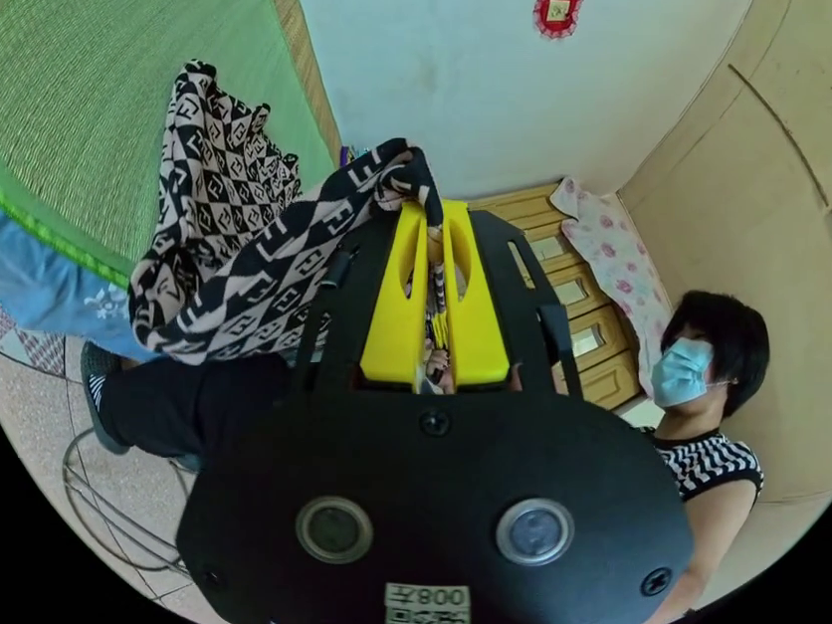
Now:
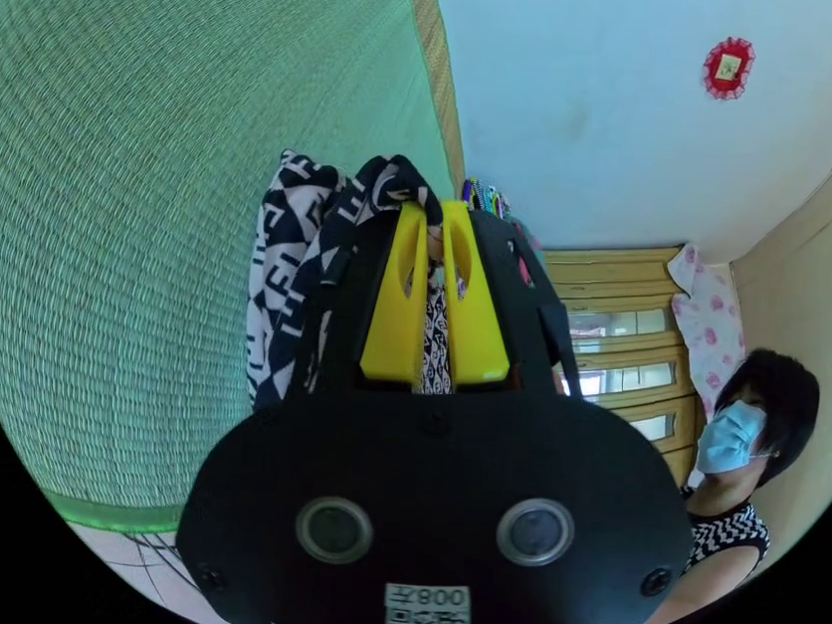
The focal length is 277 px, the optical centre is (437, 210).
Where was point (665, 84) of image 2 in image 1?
[500, 31]
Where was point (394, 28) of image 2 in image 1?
[255, 7]
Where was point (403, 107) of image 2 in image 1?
[264, 65]
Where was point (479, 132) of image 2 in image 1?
[345, 100]
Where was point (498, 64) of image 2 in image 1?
[350, 35]
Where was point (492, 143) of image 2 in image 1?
[358, 108]
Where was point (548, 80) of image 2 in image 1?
[396, 42]
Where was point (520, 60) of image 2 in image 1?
[369, 29]
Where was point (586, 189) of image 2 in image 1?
[454, 138]
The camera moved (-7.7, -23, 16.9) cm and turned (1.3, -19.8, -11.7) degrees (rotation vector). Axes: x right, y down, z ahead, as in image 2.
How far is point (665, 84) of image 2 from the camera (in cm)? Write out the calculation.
Match in image 1: (500, 31)
Lens distortion: too large to triangulate
Depth by eye: about 88.3 cm
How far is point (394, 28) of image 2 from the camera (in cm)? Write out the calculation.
Match in image 1: (255, 7)
Lens distortion: too large to triangulate
Depth by eye: about 48.7 cm
